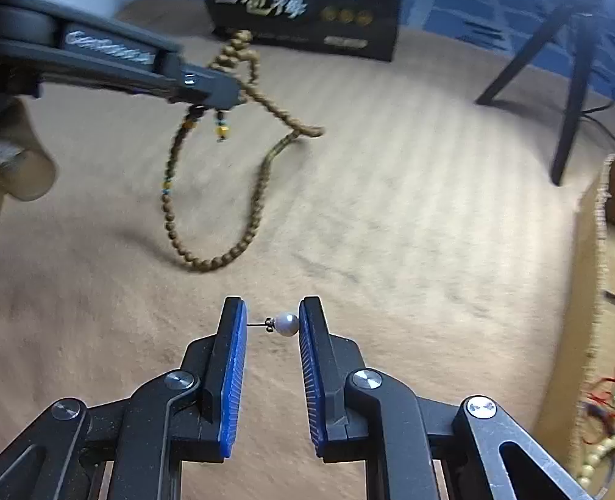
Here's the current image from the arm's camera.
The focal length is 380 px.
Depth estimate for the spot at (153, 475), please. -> 0.049 m
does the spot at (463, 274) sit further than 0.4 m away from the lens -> no
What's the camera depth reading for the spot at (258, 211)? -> 0.261 m
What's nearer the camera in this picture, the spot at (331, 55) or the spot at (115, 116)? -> the spot at (115, 116)
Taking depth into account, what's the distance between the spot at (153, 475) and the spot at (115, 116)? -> 0.373 m
